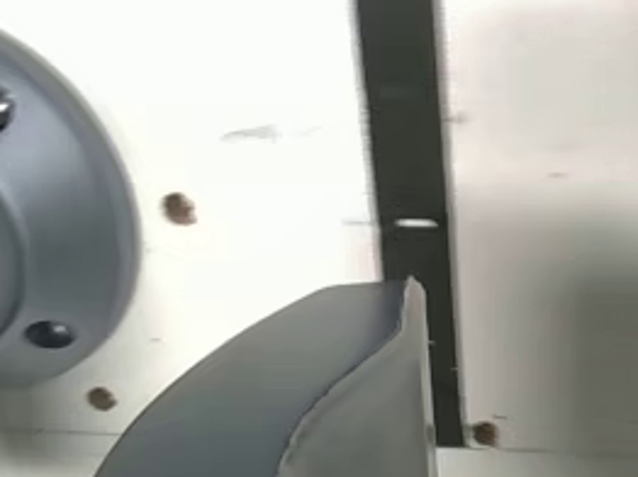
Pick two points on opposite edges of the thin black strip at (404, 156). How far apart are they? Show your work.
Real size ~ 1.9 cm
Opposite edges: (369, 159), (446, 153)
Size in pixels = sqrt((446 - 369)**2 + (159 - 153)**2) = 77 px
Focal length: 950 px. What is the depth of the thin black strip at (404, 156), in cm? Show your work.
Depth = focal length * real size / size in pixels = 950 * 1.9 / 77 = 23.4 cm
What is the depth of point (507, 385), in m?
0.261
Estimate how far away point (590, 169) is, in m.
0.227
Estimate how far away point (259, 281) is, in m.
0.256
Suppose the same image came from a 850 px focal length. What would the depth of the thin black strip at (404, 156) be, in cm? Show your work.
Depth = focal length * real size / size in pixels = 850 * 1.9 / 77 = 21.0 cm
